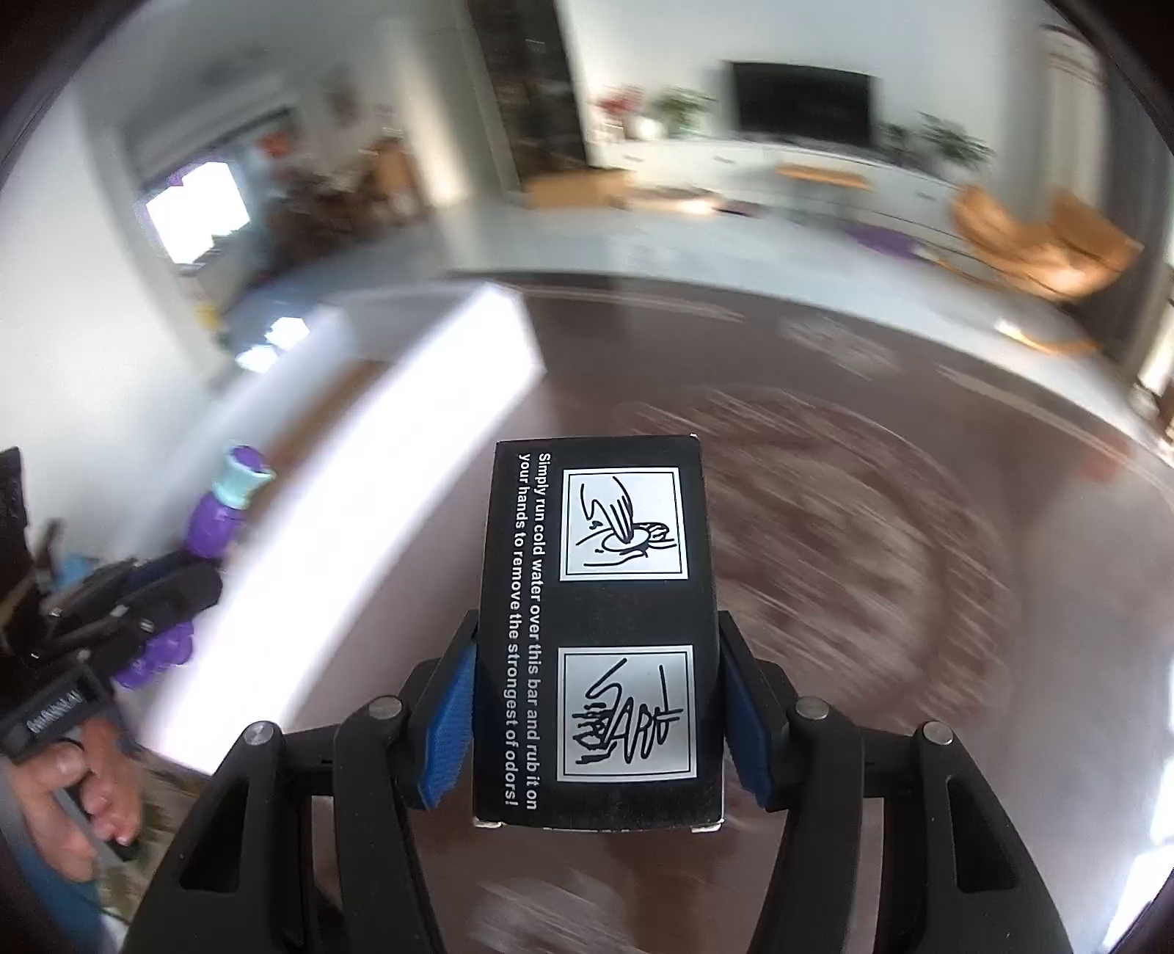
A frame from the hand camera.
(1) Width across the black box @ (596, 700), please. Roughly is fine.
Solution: Looks like 6cm.
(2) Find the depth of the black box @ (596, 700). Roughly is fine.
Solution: I'd say 9cm.
